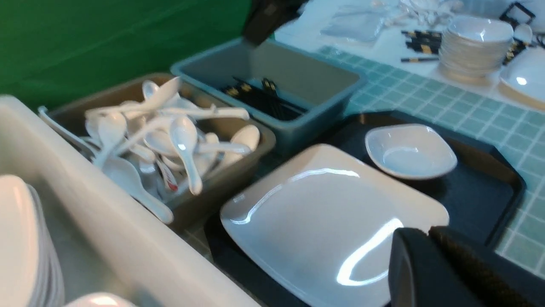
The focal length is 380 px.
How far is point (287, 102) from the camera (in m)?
0.768
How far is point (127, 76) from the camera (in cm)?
67.3
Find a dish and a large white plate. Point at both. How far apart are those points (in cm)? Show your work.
Dish: at (409, 150), depth ~ 63.3 cm
Large white plate: at (311, 222), depth ~ 52.4 cm
Offset across the image ~ 19.9 cm
Depth offset = 63.3 - 52.4 = 10.9 cm
Straight-line distance = sqrt(offset across the image**2 + depth offset**2) = sqrt(19.9**2 + 10.9**2) = 22.7 cm
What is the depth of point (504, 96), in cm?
79.5
